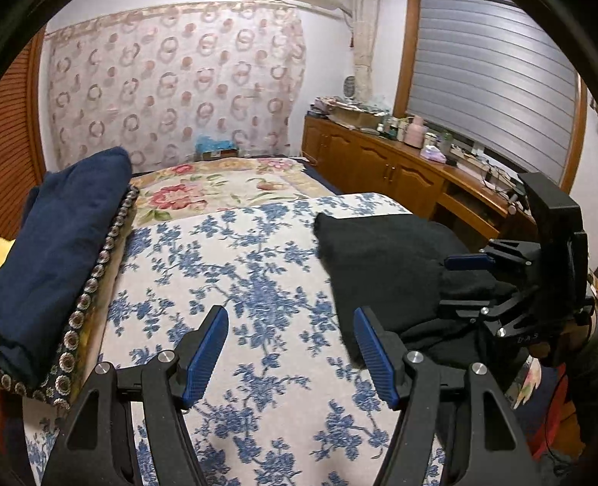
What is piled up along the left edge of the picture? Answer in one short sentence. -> It is a pile of folded fabric with dark navy cloth on top.
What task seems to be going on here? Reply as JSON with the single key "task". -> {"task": "folding or arranging a piece of black cloth"}
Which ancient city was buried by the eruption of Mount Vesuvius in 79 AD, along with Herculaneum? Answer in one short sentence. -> The Roman city of Pompeii was buried by that eruption.
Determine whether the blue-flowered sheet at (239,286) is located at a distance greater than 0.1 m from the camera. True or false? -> True.
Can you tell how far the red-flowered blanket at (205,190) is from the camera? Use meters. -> Approximately 0.948 m.
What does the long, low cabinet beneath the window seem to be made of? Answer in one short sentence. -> It seems to be made of brown wood.
